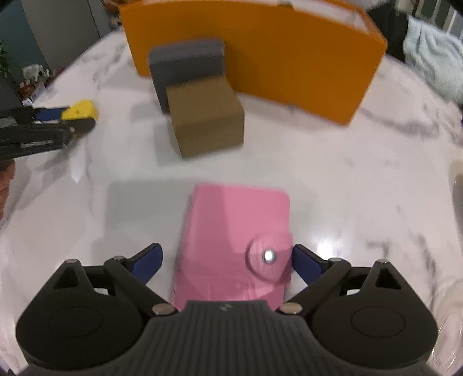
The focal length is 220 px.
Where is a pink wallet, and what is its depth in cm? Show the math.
Location: (234, 246)
Endpoints: (179, 245), (291, 253)
Apparent size = √((291 - 179)² + (253 - 245)²) = 112 px
True size ≈ 6.7 cm
Depth = focal length × true size / apparent size = 220 × 6.7 / 112 = 13.2 cm
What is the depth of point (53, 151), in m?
0.211
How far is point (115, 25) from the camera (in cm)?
167.7
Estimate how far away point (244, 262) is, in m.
0.119
